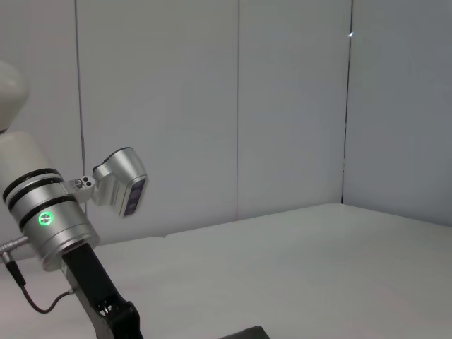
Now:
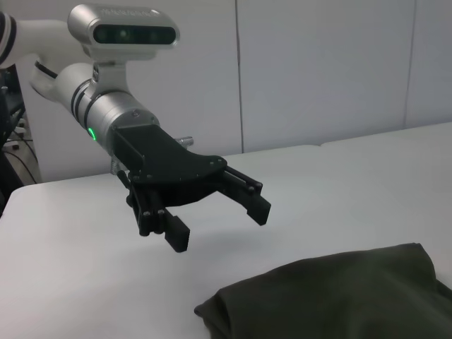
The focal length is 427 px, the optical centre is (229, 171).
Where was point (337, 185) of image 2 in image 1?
[179, 271]
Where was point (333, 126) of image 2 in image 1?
[176, 218]
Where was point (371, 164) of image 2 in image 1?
[209, 251]
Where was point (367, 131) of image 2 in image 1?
[206, 223]
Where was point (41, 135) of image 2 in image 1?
out of view
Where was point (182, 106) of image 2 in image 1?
hidden
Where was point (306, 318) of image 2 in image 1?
out of view
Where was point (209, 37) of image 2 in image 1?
[52, 136]
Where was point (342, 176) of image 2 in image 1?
[184, 263]
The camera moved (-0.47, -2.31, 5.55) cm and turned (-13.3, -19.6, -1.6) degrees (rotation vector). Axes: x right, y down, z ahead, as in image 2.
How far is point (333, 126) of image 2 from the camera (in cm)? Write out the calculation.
In image 1: (176, 218)
Lens distortion: small
Corrected for the turn = (176, 218) rotated by (13.3, 19.6, 1.6) degrees = (325, 118)
Disparity in x = 325 - 333 = -8 px, too small to triangulate
Estimated depth: about 91.5 cm
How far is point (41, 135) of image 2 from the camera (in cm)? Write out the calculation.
In image 1: out of view, so can't triangulate
Estimated depth: about 77.5 cm
